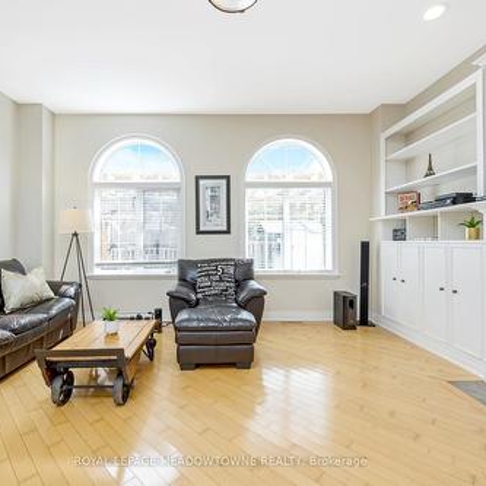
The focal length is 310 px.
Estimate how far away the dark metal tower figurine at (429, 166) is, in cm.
365.8
